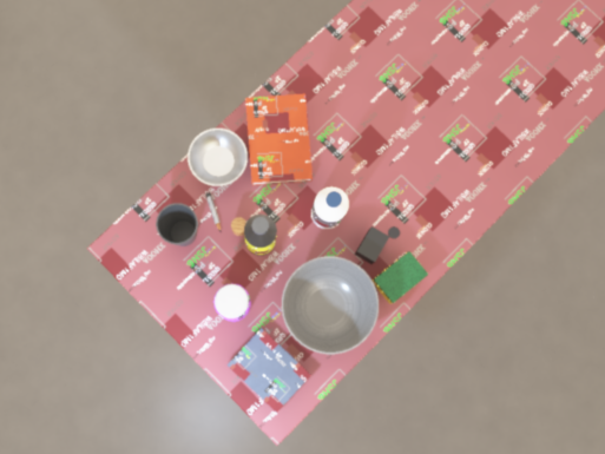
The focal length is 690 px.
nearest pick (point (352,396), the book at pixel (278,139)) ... the book at pixel (278,139)
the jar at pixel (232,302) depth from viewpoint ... 1.25 m
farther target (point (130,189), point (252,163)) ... point (130,189)
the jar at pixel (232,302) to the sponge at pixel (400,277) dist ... 0.34 m
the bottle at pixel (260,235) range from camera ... 1.23 m
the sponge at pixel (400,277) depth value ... 1.36 m
